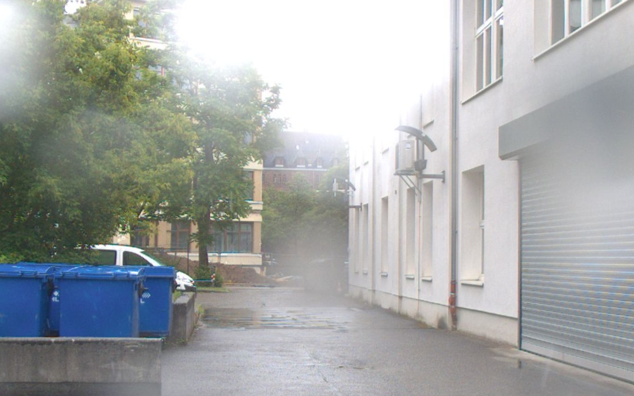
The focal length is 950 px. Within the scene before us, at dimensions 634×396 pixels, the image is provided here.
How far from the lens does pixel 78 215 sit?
18.4 metres

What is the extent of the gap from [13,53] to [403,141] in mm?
12590

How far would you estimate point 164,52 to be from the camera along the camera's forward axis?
4909 centimetres

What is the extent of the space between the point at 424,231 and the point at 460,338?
18.4 feet

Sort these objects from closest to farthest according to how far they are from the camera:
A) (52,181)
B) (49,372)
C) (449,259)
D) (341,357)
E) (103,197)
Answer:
(49,372) → (341,357) → (52,181) → (103,197) → (449,259)

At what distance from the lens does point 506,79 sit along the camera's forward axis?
58.2 feet

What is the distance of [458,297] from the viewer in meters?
21.0

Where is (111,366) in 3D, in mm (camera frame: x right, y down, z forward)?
(-1974, 1546, 9043)

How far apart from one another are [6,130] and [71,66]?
219 cm

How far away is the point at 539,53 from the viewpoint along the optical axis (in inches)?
637

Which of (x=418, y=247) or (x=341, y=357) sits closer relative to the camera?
(x=341, y=357)

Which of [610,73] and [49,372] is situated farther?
[610,73]

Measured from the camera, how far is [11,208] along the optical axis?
18869 mm

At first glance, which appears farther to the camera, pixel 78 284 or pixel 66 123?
pixel 66 123

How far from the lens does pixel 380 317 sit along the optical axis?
82.1 feet

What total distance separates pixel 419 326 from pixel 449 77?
5581 millimetres

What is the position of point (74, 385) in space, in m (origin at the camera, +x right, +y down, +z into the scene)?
(-2.34, 1.72, 9.05)

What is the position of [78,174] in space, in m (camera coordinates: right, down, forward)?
(-4.92, -0.47, 19.52)

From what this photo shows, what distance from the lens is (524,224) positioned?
1665 cm

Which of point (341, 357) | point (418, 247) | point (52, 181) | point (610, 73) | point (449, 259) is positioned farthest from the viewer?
point (418, 247)

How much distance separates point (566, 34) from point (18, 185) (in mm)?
10549

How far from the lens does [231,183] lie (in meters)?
45.8

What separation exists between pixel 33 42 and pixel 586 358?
11187 mm
